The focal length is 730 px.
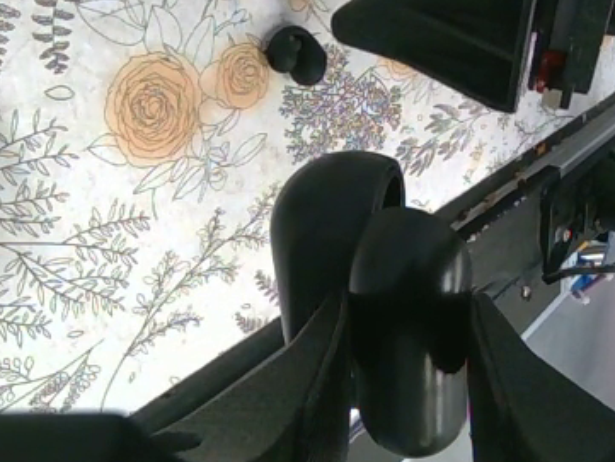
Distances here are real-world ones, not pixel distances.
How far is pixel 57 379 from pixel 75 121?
9.0cm

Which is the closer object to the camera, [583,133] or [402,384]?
[402,384]

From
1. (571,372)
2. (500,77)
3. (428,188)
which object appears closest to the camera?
(500,77)

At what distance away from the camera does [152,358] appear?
0.301 meters

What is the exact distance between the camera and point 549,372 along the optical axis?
0.096m

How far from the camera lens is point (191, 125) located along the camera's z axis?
0.930 ft

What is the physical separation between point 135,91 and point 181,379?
0.398 ft

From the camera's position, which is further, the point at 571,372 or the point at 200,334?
the point at 571,372

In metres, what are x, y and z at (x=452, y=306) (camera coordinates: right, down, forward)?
(0.027, 0.014, 0.133)

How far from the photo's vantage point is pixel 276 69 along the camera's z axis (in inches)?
11.84

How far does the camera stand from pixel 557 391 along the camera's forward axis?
89mm

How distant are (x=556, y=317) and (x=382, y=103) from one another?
0.332 metres

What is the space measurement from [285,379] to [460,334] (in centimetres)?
5.1

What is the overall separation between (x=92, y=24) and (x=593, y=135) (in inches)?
17.50

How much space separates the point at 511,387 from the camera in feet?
0.299

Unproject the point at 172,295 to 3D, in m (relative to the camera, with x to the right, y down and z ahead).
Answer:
(-0.051, 0.025, 0.300)

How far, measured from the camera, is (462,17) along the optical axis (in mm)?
251

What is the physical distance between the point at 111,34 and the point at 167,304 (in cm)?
10.5

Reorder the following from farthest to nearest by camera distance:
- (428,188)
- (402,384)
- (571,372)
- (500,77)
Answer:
(571,372) > (428,188) > (500,77) > (402,384)

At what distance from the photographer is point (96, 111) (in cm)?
25.4

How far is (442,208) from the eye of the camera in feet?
1.422

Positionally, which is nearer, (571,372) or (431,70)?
(431,70)

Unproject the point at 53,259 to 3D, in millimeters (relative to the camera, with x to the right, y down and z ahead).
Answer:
(-82, 9, 258)
